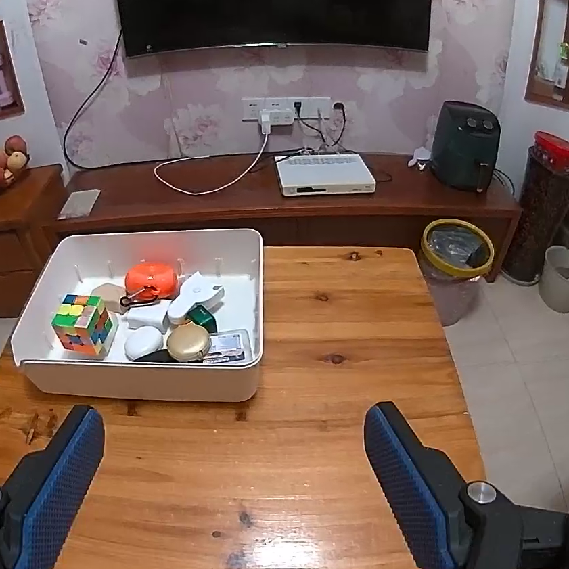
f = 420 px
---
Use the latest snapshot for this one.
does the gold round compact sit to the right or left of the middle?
left
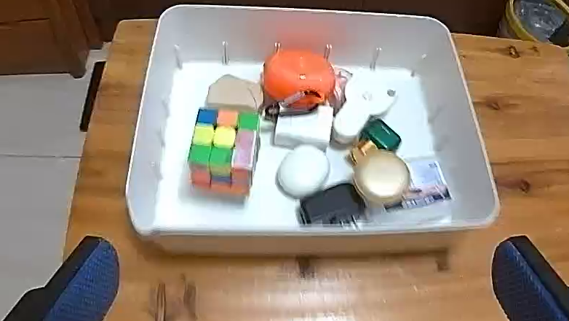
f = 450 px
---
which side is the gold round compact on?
right
